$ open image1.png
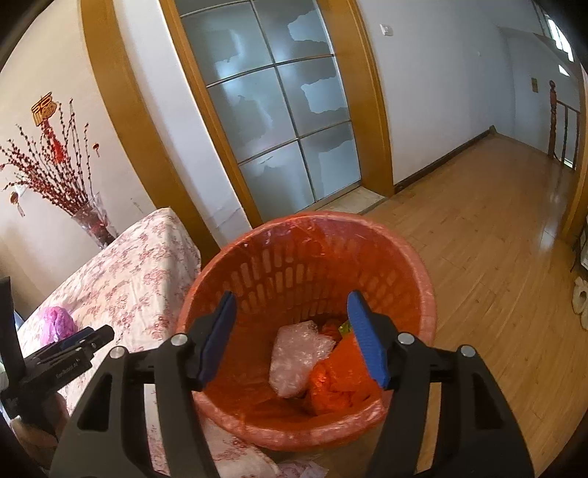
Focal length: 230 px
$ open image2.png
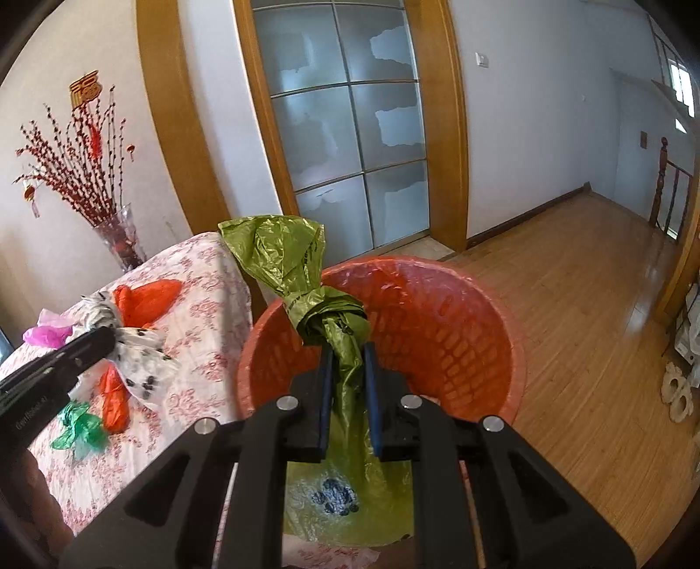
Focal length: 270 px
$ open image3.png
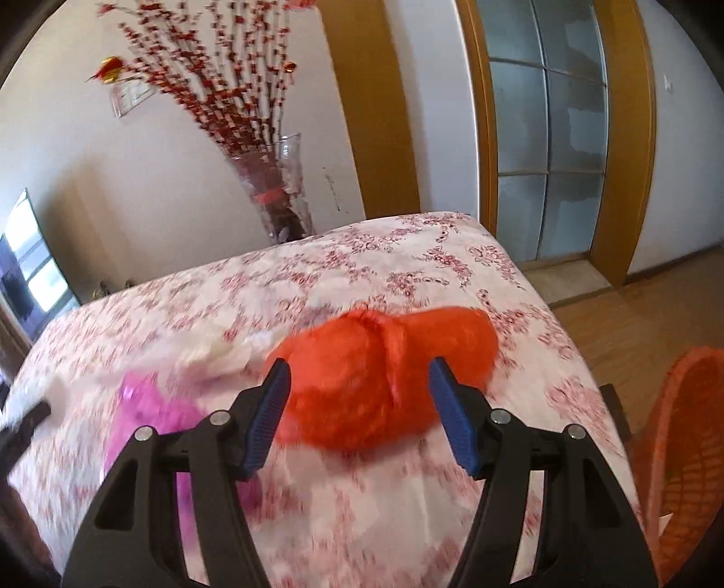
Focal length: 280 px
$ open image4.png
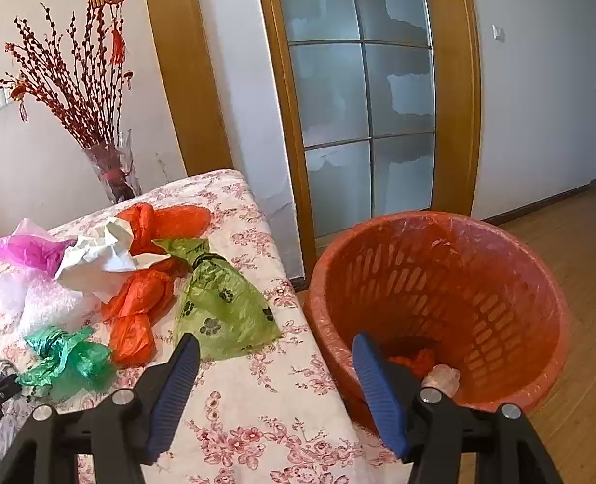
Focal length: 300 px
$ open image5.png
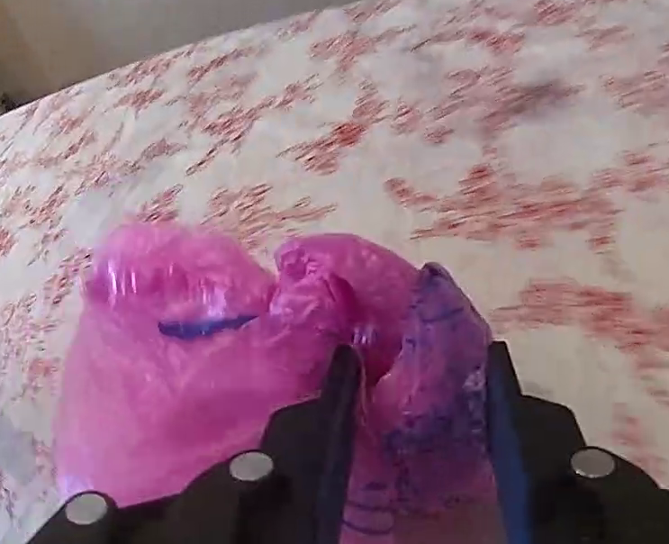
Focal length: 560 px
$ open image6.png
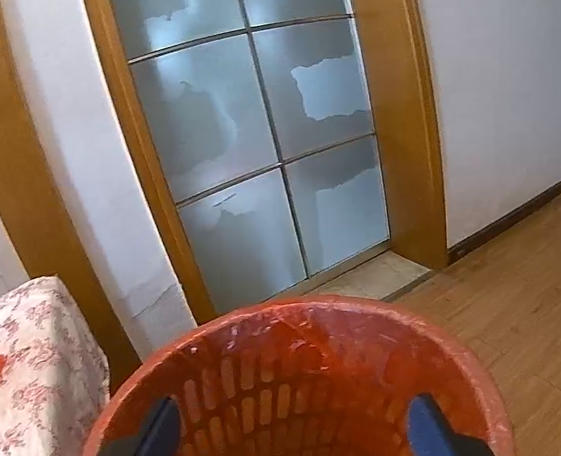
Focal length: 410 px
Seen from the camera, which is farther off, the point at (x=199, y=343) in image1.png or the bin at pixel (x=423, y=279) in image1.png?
Of the two, the point at (x=199, y=343) in image1.png and the bin at pixel (x=423, y=279) in image1.png, the farther is the bin at pixel (x=423, y=279) in image1.png.
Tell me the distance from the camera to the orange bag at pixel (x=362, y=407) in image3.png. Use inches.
The orange bag at pixel (x=362, y=407) in image3.png lies at roughly 5.1 inches from the camera.
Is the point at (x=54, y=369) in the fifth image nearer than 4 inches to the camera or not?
no
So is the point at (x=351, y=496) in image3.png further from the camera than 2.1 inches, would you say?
yes
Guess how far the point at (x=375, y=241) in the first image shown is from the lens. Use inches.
The estimated depth of the point at (x=375, y=241) in the first image shown from the camera is 10.3 inches.
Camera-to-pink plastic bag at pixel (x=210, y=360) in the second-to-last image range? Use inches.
The distance from the camera to the pink plastic bag at pixel (x=210, y=360) in the second-to-last image is 5.2 inches.
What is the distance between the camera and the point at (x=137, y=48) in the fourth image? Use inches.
The camera sees the point at (x=137, y=48) in the fourth image at a depth of 26.8 inches.
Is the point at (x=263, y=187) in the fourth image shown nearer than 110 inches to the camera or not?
yes
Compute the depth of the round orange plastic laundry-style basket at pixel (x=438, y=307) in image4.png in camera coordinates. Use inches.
The distance between the camera and the round orange plastic laundry-style basket at pixel (x=438, y=307) in image4.png comes out to 16.5 inches.
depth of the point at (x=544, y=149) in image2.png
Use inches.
The distance between the lens and the point at (x=544, y=149) in image2.png is 61.5 inches.
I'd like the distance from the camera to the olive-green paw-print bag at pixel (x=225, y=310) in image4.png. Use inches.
The depth at the olive-green paw-print bag at pixel (x=225, y=310) in image4.png is 9.3 inches.
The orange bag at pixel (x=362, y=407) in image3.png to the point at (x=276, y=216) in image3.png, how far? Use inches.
A string stretched from the orange bag at pixel (x=362, y=407) in image3.png to the point at (x=276, y=216) in image3.png would measure 16.1 inches.
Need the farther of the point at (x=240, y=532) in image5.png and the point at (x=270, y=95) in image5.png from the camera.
Between the point at (x=270, y=95) in image5.png and the point at (x=240, y=532) in image5.png, the one that lies farther from the camera is the point at (x=270, y=95) in image5.png.
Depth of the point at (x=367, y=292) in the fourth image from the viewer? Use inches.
The distance from the camera to the point at (x=367, y=292) in the fourth image is 15.5 inches.
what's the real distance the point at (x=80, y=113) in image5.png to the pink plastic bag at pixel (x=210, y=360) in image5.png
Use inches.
A straight line from the point at (x=80, y=113) in image5.png to the pink plastic bag at pixel (x=210, y=360) in image5.png would be 15.7 inches long.
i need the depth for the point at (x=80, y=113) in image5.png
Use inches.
In camera coordinates, the point at (x=80, y=113) in image5.png has a depth of 17.4 inches.
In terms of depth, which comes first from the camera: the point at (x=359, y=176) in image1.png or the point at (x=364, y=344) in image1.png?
Between the point at (x=359, y=176) in image1.png and the point at (x=364, y=344) in image1.png, the one closer to the camera is the point at (x=364, y=344) in image1.png.
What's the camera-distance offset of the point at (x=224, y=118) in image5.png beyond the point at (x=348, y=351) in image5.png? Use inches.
From the camera, the point at (x=224, y=118) in image5.png is more distant than the point at (x=348, y=351) in image5.png by 8.3 inches.
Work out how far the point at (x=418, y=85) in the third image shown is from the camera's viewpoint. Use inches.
The estimated depth of the point at (x=418, y=85) in the third image shown from the camera is 22.1 inches.
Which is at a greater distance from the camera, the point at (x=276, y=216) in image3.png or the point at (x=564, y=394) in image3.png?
Between the point at (x=276, y=216) in image3.png and the point at (x=564, y=394) in image3.png, the greater distance from the camera belongs to the point at (x=276, y=216) in image3.png.
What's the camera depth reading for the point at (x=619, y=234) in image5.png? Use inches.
Along the camera's viewing axis, the point at (x=619, y=234) in image5.png is 6.8 inches out.
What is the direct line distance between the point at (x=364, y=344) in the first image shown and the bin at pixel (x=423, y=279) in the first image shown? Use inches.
The direct distance between the point at (x=364, y=344) in the first image shown and the bin at pixel (x=423, y=279) in the first image shown works out to 5.1 inches.
